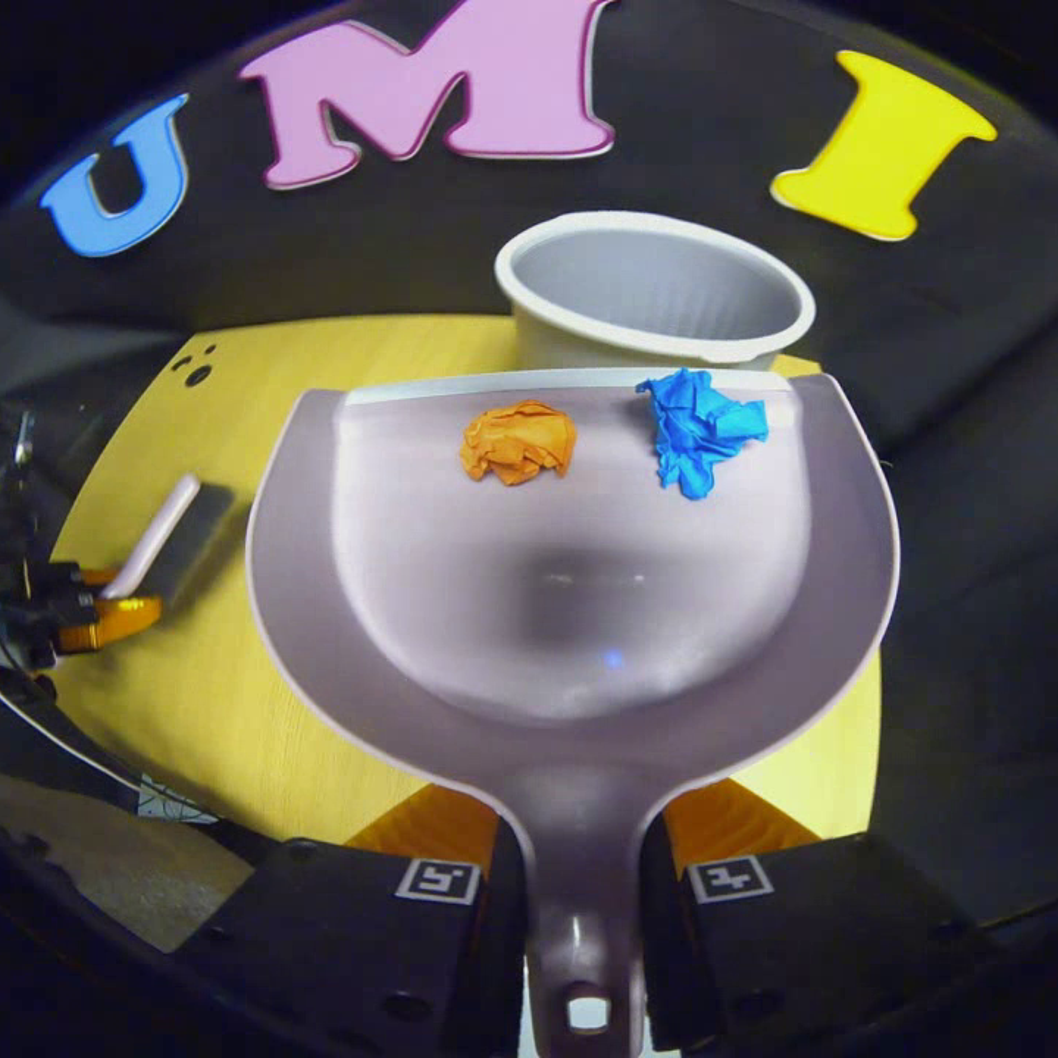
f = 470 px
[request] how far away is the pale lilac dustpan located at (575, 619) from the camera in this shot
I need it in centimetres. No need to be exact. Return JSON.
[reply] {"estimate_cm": 16}
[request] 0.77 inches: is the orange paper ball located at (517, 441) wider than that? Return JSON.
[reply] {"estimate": true}
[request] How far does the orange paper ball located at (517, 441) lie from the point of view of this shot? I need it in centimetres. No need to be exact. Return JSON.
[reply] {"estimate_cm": 16}
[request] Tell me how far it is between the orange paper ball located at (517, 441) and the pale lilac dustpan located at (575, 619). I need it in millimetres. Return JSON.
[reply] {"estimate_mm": 74}
